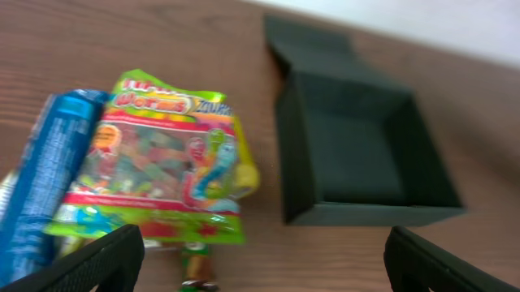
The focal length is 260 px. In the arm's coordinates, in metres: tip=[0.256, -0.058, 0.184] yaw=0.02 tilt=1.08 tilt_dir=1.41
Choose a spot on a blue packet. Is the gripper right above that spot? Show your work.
Blue packet: at (58, 143)
Spot straight below the gripper: (196, 290)
Gap right in the picture ≈ -0.133 m
Gap up in the picture ≈ 0.097 m
Picture right, in the arm's axes = (cos(yaw), sin(yaw)) = (cos(0.02), sin(0.02)) = (1.000, 0.020)
Picture up, in the arm's axes = (-sin(yaw), cos(yaw)) = (-0.020, 1.000)
Move = gap right × picture right + gap up × picture up = -0.133 × (1.000, 0.020) + 0.097 × (-0.020, 1.000) = (-0.135, 0.094) m
Goal = tip + move = (0.256, -0.058) + (-0.135, 0.094) = (0.121, 0.036) m
Length of the move = √((-0.135)² + 0.094²) = 0.165 m
Lined up (within 0.02 m)? 0.165 ≥ 0.02, so no
